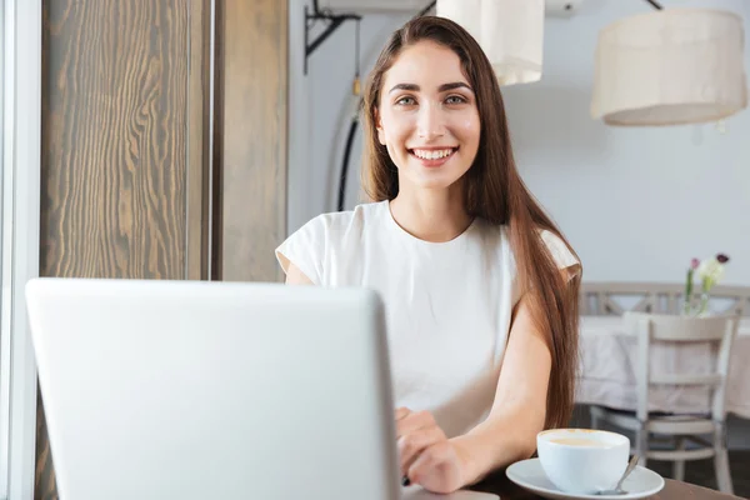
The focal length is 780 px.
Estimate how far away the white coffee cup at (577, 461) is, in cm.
67.4
